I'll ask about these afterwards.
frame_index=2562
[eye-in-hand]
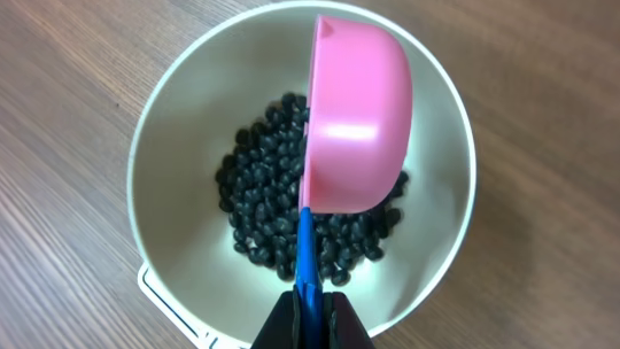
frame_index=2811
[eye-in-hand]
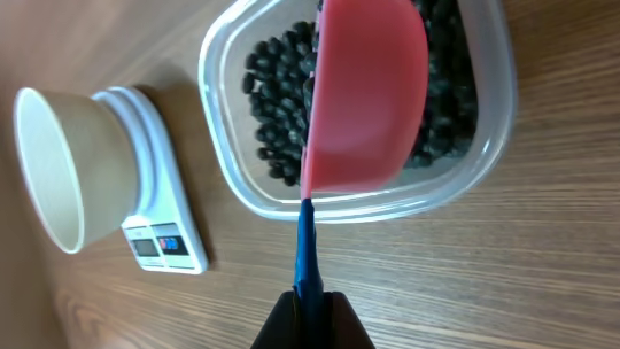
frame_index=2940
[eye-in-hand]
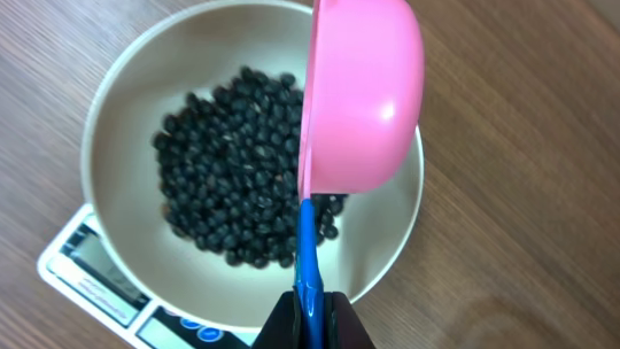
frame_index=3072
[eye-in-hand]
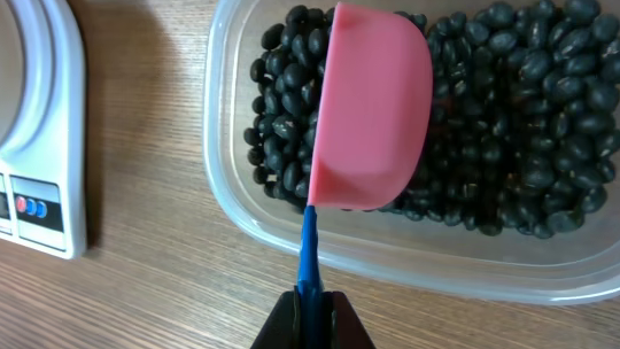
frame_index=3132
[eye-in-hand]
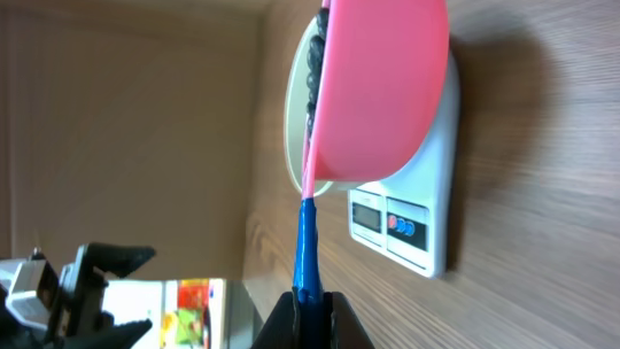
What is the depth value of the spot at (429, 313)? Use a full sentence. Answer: From the lens, the spot at (429, 313) is about 331 mm away.
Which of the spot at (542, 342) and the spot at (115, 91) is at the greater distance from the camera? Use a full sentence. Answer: Between the spot at (115, 91) and the spot at (542, 342), the one that lies farther from the camera is the spot at (115, 91).
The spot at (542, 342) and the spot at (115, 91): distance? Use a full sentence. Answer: A straight line from the spot at (542, 342) to the spot at (115, 91) would be 1031 mm long.
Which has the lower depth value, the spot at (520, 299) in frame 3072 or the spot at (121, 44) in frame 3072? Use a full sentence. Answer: Out of the spot at (520, 299) in frame 3072 and the spot at (121, 44) in frame 3072, closest to the camera is the spot at (520, 299) in frame 3072.
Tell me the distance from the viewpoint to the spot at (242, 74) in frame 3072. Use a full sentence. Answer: Measured from the camera, the spot at (242, 74) in frame 3072 is 159 mm away.
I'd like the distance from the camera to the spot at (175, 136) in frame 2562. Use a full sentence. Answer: The distance from the camera to the spot at (175, 136) in frame 2562 is 214 mm.
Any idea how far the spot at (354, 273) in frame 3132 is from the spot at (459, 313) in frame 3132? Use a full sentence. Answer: The direct distance between the spot at (354, 273) in frame 3132 and the spot at (459, 313) in frame 3132 works out to 182 mm.
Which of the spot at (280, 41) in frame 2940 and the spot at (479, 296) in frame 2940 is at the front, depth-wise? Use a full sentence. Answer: Looking at the spot at (280, 41) in frame 2940 and the spot at (479, 296) in frame 2940, the camera sits closer to the spot at (280, 41) in frame 2940.
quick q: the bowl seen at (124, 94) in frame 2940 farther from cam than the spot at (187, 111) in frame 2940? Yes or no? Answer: no
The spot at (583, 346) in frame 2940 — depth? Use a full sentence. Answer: The depth of the spot at (583, 346) in frame 2940 is 321 mm.
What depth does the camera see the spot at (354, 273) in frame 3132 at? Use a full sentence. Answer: Seen from the camera, the spot at (354, 273) in frame 3132 lies at a depth of 467 mm.
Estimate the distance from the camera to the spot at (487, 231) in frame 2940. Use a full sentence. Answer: Measured from the camera, the spot at (487, 231) in frame 2940 is 315 mm away.
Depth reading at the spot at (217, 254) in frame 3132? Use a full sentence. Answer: The image puts the spot at (217, 254) in frame 3132 at a depth of 1097 mm.
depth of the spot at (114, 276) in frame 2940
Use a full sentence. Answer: The z-distance from the camera to the spot at (114, 276) in frame 2940 is 249 mm.
